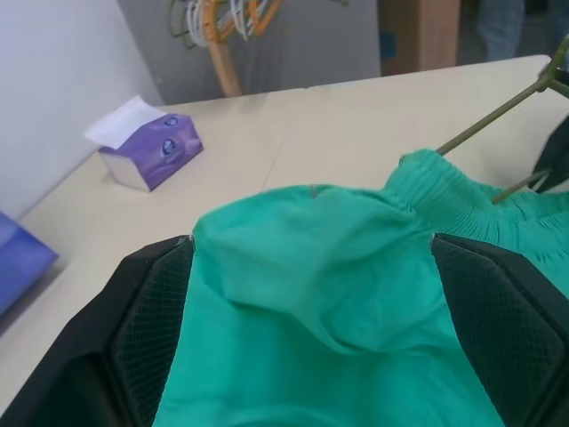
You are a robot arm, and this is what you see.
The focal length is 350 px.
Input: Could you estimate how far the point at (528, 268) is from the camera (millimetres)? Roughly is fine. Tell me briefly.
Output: The point at (528, 268) is at a depth of 72 millimeters.
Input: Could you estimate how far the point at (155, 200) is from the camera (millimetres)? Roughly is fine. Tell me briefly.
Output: The point at (155, 200) is at a depth of 479 millimeters.
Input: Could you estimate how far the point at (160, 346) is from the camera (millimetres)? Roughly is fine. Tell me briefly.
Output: The point at (160, 346) is at a depth of 75 millimeters.
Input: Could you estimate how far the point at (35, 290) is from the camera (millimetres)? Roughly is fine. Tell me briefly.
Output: The point at (35, 290) is at a depth of 407 millimeters.
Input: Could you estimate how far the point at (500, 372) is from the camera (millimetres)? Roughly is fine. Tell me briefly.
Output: The point at (500, 372) is at a depth of 71 millimeters.
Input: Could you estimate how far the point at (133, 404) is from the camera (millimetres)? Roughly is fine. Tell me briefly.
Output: The point at (133, 404) is at a depth of 63 millimeters.
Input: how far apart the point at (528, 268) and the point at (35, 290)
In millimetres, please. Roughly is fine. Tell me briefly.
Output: The 3D distance between the point at (528, 268) and the point at (35, 290) comes to 487 millimeters.
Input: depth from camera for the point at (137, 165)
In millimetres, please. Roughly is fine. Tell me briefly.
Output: The camera sees the point at (137, 165) at a depth of 472 millimeters.
